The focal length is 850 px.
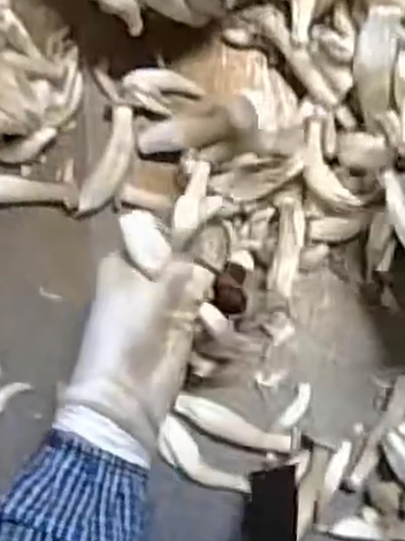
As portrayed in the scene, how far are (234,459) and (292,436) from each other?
1.72 inches

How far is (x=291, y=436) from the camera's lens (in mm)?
576

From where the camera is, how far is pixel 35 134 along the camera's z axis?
0.589 meters

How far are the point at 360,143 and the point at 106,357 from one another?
234mm

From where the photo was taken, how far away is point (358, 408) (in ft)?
1.948

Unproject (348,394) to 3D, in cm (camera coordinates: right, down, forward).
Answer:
(9.9, 8.5, 59.4)

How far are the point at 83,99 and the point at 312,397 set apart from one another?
26.6 cm

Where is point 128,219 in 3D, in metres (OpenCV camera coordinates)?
(-0.042, -0.029, 0.478)

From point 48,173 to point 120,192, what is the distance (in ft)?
0.188

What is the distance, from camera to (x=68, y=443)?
0.438 meters

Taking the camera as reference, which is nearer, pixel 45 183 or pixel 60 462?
pixel 60 462

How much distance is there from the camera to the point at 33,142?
59.0cm

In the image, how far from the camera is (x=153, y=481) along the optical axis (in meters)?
0.585

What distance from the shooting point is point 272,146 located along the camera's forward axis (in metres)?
0.538

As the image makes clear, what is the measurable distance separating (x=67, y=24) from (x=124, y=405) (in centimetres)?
30.1

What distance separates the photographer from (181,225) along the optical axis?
1.598ft

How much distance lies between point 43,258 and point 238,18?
0.216m

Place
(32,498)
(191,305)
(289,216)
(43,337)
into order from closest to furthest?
(32,498) → (191,305) → (289,216) → (43,337)

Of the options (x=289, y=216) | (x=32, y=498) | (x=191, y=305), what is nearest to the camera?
(x=32, y=498)

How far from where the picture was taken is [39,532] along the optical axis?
0.421m

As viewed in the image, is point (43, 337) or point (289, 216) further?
point (43, 337)

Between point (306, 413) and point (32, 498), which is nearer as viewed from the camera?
point (32, 498)

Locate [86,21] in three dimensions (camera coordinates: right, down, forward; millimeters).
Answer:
(-83, -177, 610)
